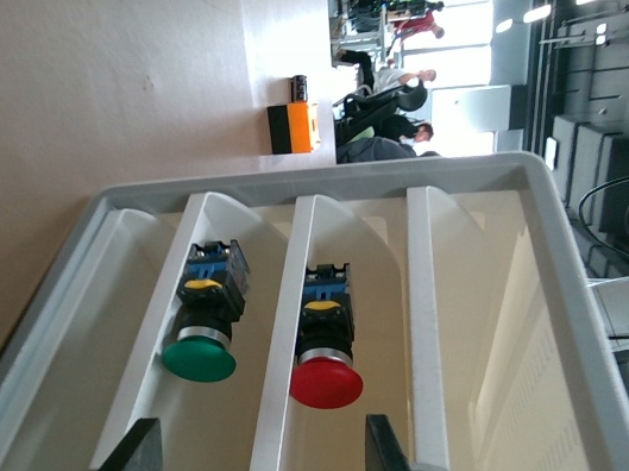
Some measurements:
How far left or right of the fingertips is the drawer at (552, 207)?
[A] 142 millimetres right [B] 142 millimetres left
[A] 142 millimetres right
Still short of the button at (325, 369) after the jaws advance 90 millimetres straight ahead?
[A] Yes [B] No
[B] No
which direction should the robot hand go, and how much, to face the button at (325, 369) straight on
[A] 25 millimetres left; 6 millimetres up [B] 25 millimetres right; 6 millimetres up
[B] 25 millimetres right; 6 millimetres up
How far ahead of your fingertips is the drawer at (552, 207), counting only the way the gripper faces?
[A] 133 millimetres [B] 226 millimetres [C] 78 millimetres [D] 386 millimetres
[C] 78 millimetres
